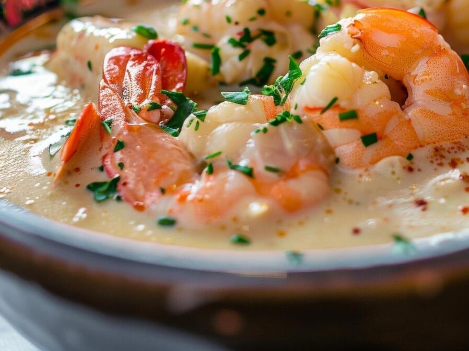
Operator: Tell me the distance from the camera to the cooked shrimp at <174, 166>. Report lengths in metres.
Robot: 0.23 metres
